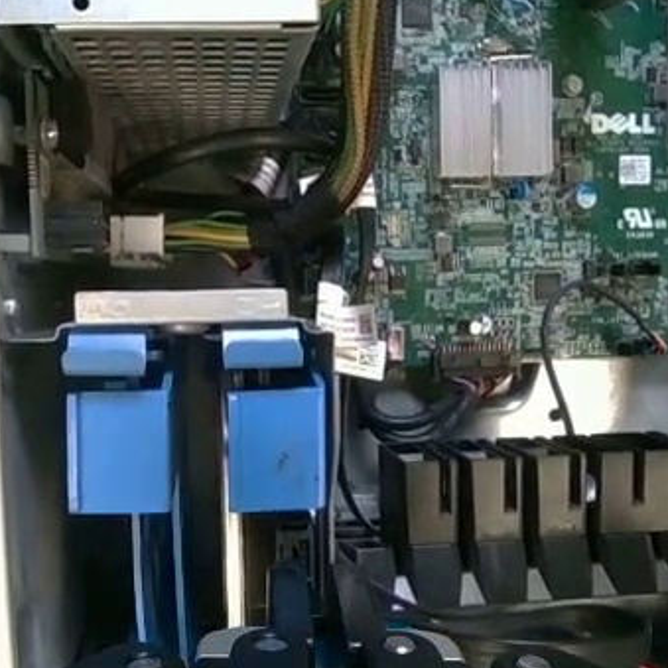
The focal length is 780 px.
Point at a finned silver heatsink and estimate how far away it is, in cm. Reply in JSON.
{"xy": [493, 107], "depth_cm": 29.4}
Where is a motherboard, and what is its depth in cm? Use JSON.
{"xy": [625, 140], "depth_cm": 30.7}
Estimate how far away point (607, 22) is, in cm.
30.2
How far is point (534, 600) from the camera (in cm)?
23.1
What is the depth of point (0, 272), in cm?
15.5
